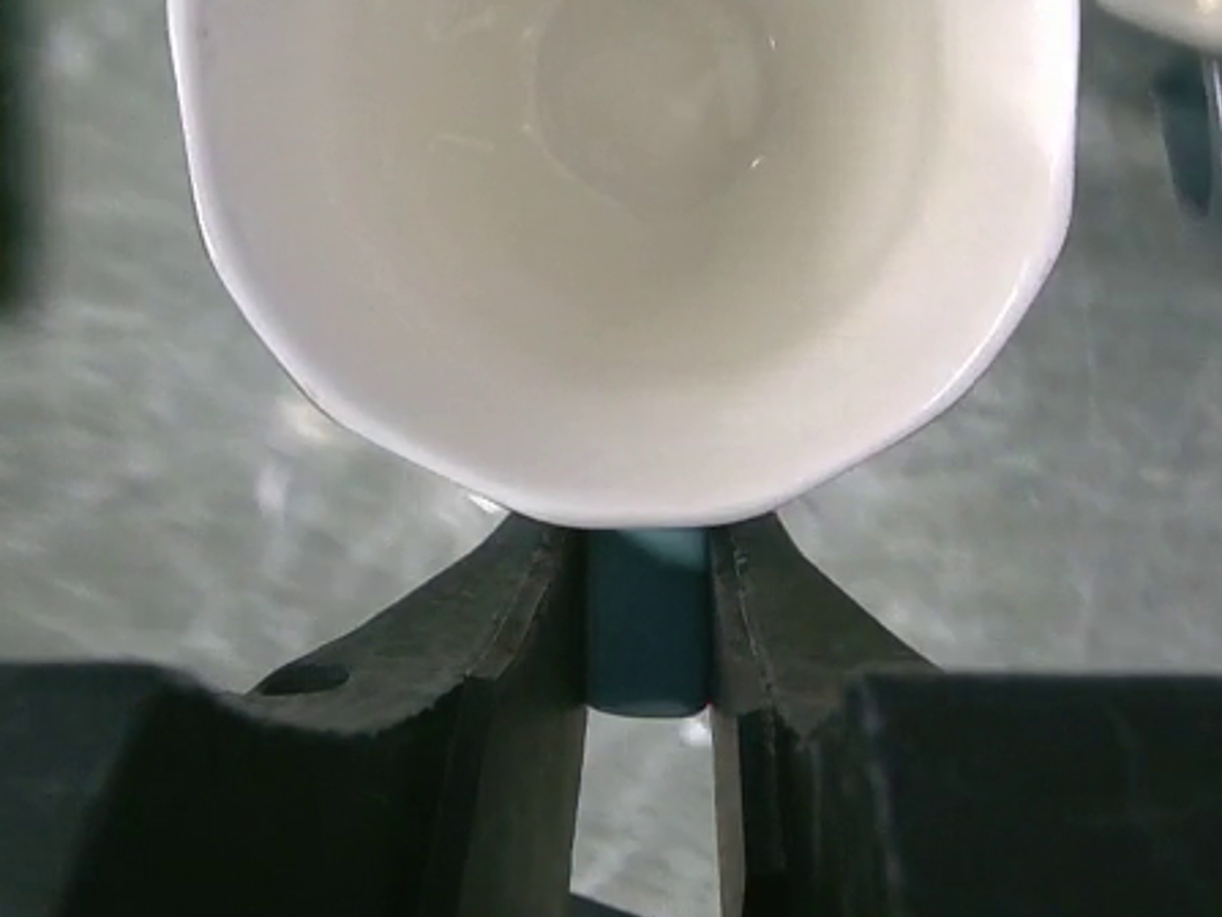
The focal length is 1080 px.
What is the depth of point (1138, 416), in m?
0.321
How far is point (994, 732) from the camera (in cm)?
3.3
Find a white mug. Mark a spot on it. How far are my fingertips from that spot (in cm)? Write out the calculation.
Where the fingertips would meet: at (649, 485), depth ≈ 14.9 cm
White mug: at (623, 42), depth ≈ 11.6 cm
Forward = object depth − fingertip depth = 11.6 − 14.9 = -3.3 cm
Right of the fingertips ≈ -0.2 cm
Down from the fingertips ≈ -5.2 cm
Total distance = √(forward² + right² + down²) = √((-3.3)² + (-0.2)² + (-5.2)²) = 6.2 cm
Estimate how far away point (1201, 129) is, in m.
0.237
